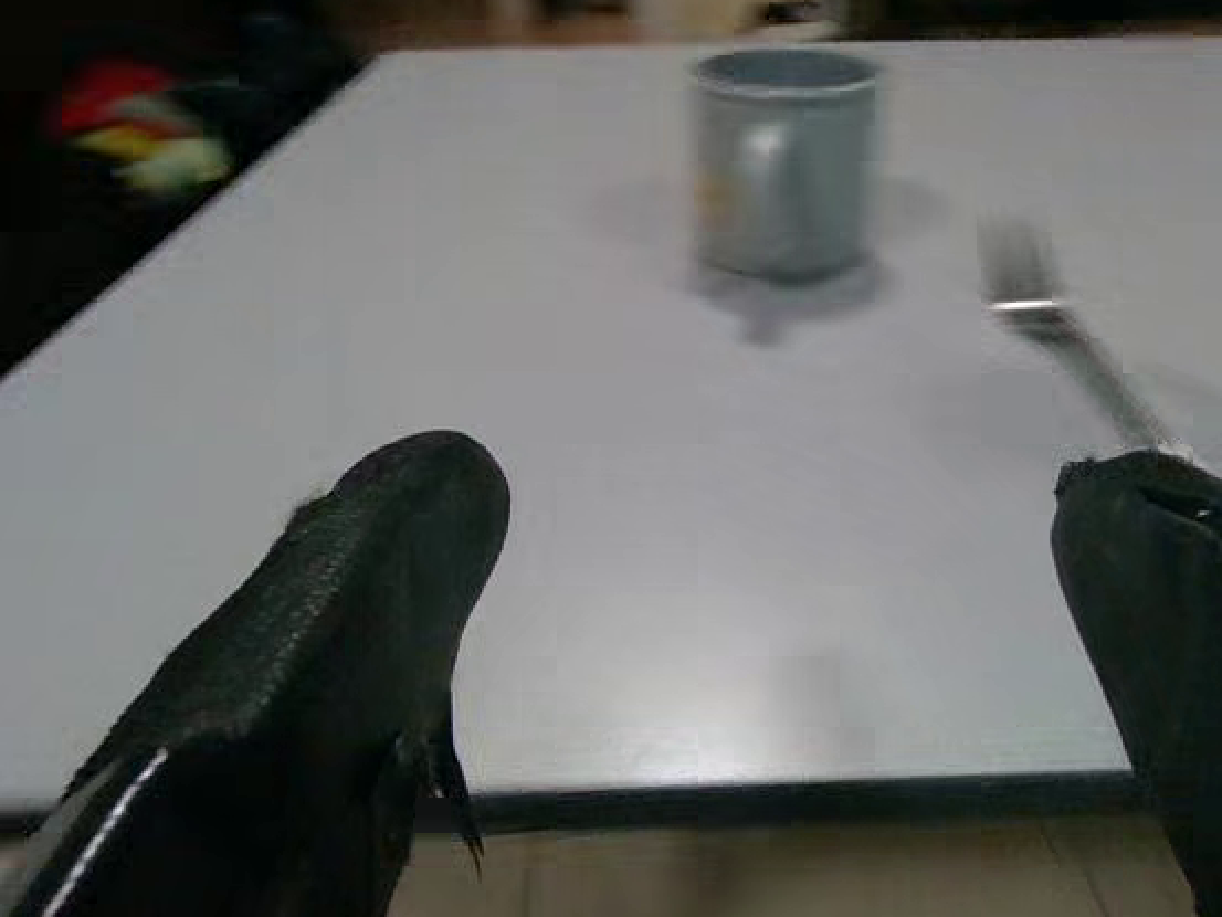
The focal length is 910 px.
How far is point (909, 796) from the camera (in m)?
0.191
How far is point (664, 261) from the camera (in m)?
0.395
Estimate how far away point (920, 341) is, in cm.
33.6
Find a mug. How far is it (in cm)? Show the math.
Position in the image: (785, 164)
Opposite edges: (694, 165), (869, 165)
Size in the image = 869 - 694 = 175 px
Real size ~ 7.0 cm
Depth = focal length * real size / size in the image = 910 * 7.0 / 175 = 36.4 cm
